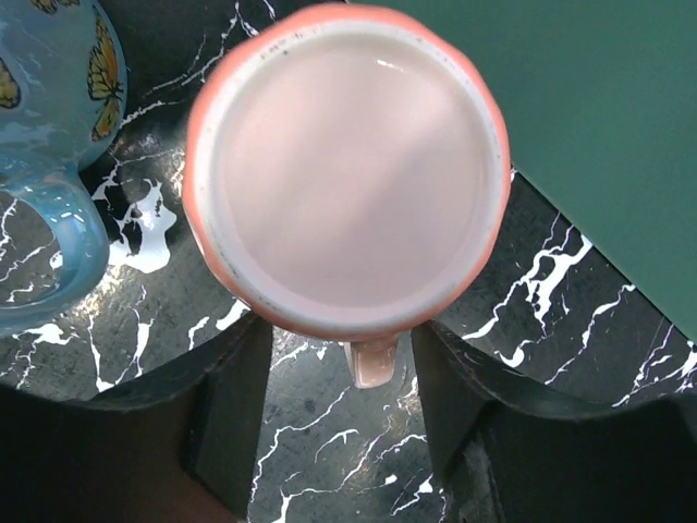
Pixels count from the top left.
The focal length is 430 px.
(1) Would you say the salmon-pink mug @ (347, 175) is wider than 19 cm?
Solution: no
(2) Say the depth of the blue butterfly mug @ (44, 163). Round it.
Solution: 13 cm
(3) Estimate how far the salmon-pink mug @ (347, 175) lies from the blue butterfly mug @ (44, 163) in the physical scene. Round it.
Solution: 10 cm
